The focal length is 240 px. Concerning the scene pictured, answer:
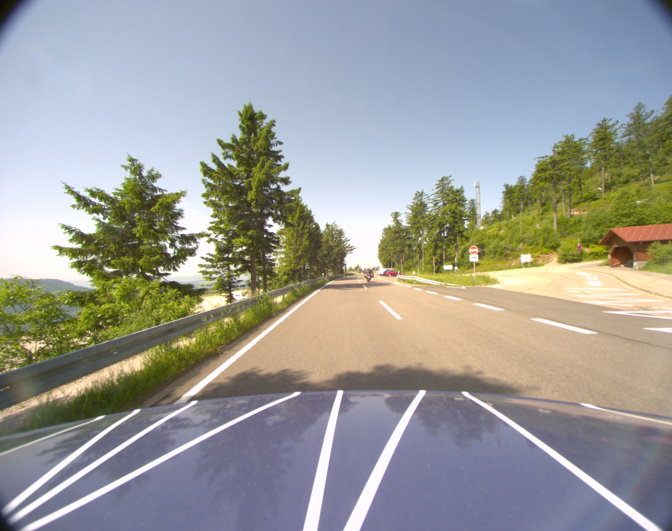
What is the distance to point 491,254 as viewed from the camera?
4659 centimetres

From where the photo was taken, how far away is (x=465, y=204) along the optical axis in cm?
6114

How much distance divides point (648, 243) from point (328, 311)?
32.8 m

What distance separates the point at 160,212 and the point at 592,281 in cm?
2621

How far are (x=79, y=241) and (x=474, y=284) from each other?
74.9 ft

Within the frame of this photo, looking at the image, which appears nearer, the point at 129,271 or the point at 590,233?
the point at 129,271

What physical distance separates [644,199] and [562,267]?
2525 cm

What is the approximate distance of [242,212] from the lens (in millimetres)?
17711

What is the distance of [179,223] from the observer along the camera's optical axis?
9.27m

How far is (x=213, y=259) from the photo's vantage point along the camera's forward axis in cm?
1741

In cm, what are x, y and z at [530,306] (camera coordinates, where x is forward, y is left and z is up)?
(891, -728, -155)

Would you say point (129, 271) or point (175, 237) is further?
point (175, 237)

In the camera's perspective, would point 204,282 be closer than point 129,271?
No

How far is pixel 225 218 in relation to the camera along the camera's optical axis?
17898mm

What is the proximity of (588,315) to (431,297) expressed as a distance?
6.44m

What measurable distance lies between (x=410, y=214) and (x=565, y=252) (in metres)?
39.8

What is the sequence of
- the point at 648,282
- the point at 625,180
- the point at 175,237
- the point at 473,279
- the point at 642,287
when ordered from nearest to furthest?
the point at 175,237 → the point at 642,287 → the point at 648,282 → the point at 473,279 → the point at 625,180

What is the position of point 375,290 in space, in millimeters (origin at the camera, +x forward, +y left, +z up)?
(17956, -2924, -1843)

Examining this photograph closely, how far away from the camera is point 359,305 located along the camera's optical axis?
1075 centimetres

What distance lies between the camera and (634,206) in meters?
38.1

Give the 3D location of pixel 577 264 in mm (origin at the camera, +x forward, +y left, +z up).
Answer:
(33450, -33848, 55)

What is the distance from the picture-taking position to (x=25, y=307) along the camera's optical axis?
490 cm

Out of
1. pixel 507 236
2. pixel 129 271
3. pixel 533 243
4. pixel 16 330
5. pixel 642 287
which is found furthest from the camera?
pixel 507 236
